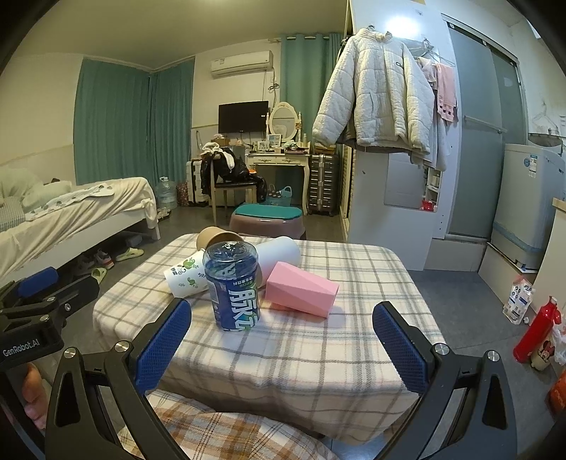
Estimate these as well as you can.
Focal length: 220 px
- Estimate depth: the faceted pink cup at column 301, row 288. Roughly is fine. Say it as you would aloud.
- Twenty-nine centimetres.
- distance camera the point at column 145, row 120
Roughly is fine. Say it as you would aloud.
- Two hundred eighty-four centimetres.
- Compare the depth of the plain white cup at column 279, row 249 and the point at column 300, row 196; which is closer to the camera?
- The plain white cup at column 279, row 249.
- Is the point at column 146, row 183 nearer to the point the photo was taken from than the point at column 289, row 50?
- Yes.
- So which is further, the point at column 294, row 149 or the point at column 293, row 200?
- The point at column 293, row 200.
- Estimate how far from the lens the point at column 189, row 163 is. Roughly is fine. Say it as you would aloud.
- Two hundred sixty-six centimetres.
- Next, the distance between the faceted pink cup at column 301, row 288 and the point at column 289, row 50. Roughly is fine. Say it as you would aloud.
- Three hundred eighteen centimetres.
